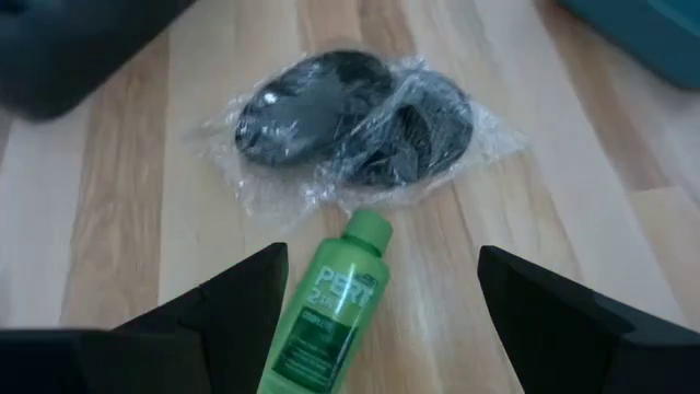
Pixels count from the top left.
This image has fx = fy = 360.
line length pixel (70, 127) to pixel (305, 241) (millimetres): 163
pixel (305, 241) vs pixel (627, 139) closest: pixel (305, 241)
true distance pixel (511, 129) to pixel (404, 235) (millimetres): 99
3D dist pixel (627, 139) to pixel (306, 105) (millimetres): 199
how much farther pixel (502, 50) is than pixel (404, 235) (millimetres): 52
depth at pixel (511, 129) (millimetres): 221
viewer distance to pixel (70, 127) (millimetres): 215
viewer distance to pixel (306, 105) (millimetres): 204
